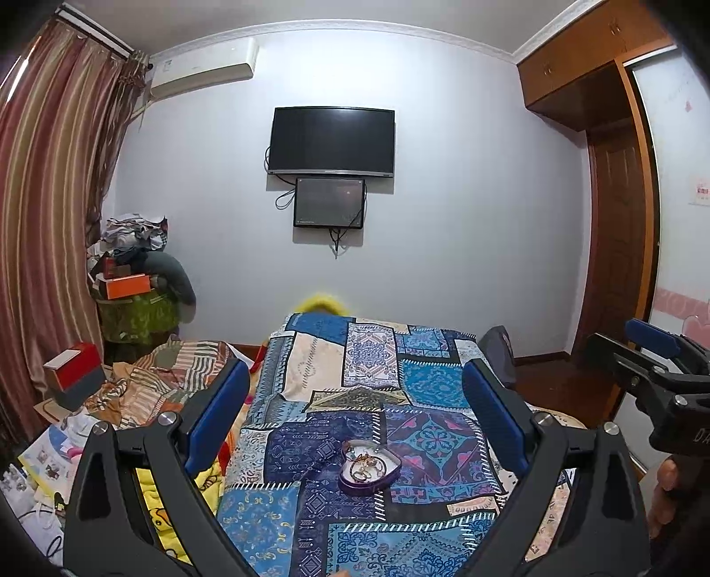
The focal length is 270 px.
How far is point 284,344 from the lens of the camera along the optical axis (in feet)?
2.648

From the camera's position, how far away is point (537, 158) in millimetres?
1545

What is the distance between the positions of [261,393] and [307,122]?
144.9 cm

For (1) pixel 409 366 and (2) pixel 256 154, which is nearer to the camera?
(1) pixel 409 366

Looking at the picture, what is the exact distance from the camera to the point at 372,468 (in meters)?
0.357

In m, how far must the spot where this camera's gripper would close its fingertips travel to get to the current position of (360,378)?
0.685

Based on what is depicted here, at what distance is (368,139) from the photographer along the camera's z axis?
1428mm

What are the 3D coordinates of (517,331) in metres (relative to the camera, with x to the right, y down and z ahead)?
(1.224, 0.346, 1.803)

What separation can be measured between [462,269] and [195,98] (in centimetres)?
224.7

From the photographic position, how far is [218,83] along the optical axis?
4.392ft

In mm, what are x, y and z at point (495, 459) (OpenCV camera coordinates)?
(260, 326, 388)

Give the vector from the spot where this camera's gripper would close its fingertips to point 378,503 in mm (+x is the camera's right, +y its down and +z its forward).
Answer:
(32, 283, 174)

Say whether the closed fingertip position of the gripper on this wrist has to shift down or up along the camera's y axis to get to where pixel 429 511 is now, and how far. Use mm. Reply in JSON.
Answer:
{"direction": "down", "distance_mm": 296}

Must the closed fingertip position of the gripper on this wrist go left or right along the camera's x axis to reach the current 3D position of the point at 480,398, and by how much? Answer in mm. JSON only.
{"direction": "right", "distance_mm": 51}

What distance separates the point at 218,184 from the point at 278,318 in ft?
3.128

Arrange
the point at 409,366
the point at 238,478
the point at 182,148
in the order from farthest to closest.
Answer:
the point at 182,148, the point at 409,366, the point at 238,478

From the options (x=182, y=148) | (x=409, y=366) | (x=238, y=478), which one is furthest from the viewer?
(x=182, y=148)

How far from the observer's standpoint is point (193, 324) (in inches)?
65.07

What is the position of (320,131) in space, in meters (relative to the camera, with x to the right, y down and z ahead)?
(-0.210, -0.901, 1.404)

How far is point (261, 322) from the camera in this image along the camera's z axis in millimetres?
1683

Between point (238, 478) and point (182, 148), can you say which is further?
point (182, 148)

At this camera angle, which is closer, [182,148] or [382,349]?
[382,349]

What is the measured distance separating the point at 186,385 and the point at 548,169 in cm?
255.2

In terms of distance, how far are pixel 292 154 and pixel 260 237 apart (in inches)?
21.18

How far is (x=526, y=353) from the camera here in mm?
1857

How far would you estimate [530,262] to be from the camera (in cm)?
169.2

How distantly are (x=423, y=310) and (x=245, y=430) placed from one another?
1.428 meters
